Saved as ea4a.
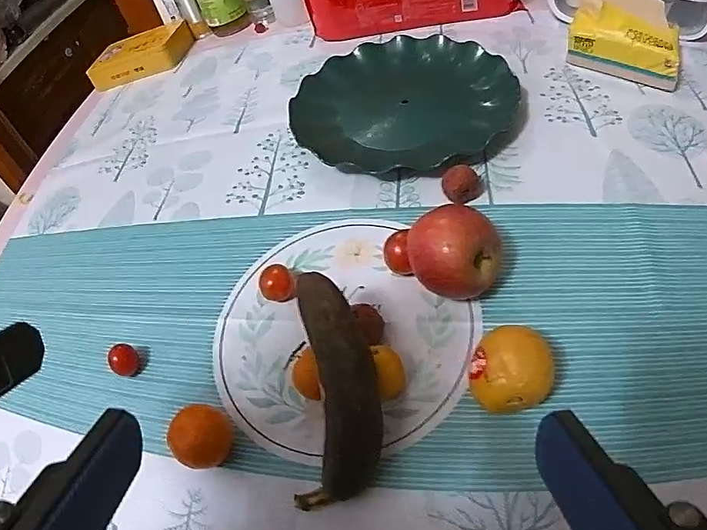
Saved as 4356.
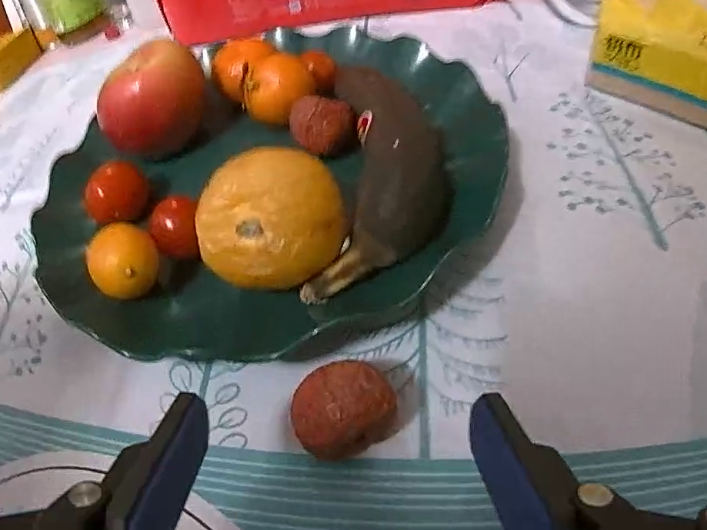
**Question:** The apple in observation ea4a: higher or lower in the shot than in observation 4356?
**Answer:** Lower.

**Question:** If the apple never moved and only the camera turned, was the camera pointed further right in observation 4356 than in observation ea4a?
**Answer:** Yes.

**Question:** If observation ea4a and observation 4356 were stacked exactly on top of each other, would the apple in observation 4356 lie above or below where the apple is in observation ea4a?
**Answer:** Above.

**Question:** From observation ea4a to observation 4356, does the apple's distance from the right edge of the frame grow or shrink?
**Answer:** Grow.

